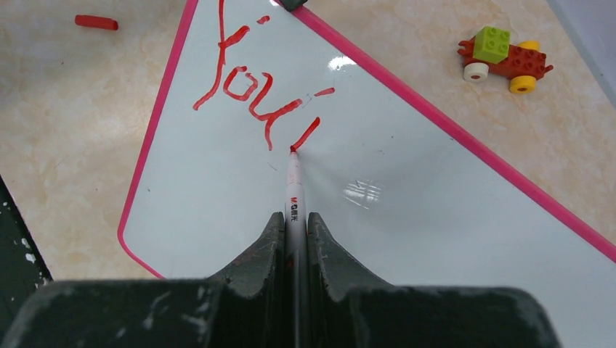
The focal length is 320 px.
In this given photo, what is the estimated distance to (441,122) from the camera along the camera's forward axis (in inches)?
5.93

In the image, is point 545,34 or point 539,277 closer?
point 539,277

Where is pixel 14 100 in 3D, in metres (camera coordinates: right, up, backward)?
(-0.325, 0.084, -0.343)

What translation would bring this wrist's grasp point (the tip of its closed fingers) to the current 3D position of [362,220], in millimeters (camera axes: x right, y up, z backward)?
(37, -7, -45)

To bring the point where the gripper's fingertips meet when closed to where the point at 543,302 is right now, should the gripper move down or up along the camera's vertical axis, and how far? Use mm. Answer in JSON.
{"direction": "down", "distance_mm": 51}

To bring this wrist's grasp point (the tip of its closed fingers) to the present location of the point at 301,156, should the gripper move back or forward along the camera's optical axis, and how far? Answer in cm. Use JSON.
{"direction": "forward", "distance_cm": 3.7}

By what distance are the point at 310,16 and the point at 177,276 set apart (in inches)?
10.18

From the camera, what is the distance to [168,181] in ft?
0.766

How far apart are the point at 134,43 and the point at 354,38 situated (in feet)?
0.868

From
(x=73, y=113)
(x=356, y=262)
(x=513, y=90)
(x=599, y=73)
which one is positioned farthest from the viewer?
(x=599, y=73)

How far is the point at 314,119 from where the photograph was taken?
0.170 meters

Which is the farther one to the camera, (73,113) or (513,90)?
(513,90)

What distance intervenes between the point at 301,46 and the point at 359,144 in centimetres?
5.8

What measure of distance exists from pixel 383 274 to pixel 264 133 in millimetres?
120

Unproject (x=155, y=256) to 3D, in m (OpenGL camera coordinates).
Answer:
(-0.142, -0.074, -0.289)

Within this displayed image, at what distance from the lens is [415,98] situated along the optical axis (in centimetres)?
15.0

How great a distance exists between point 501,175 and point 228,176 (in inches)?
6.29

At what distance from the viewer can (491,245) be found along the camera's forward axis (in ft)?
0.557

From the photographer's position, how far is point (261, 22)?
156 mm

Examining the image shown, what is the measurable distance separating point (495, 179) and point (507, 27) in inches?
15.10

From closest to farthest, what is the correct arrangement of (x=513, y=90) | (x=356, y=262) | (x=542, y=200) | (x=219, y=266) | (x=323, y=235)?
(x=356, y=262) → (x=323, y=235) → (x=542, y=200) → (x=219, y=266) → (x=513, y=90)

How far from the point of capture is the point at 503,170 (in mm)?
150

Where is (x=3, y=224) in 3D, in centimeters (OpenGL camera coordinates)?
(-31.9, -5.0, -32.6)

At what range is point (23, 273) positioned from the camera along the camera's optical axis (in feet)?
1.057

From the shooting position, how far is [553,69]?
423mm

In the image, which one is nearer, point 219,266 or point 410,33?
point 219,266

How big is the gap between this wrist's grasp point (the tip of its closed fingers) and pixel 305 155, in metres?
0.048
